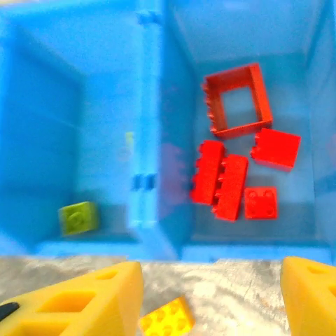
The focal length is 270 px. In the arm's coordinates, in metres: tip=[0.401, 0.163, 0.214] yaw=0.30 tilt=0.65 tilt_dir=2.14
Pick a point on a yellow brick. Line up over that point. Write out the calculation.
Yellow brick: at (166, 318)
Spot straight below the gripper: (248, 236)
Gap right in the picture ≈ -0.084 m
Gap up in the picture ≈ -0.080 m
Picture right, in the arm's axes = (cos(yaw), sin(yaw)) = (cos(0.30), sin(0.30)) = (0.955, 0.296)
Picture up, in the arm's axes = (-sin(yaw), cos(yaw)) = (-0.296, 0.955)
Move = gap right · picture right + gap up · picture up = -0.084 · (0.955, 0.296) + (-0.080) · (-0.296, 0.955) = (-0.057, -0.101) m
Target = tip + move = (0.401, 0.163) + (-0.057, -0.101) = (0.344, 0.062) m
Length of the move = √((-0.057)² + (-0.101)²) = 0.116 m
Lined up already (within 0.02 m)? 0.116 ≥ 0.02, so no
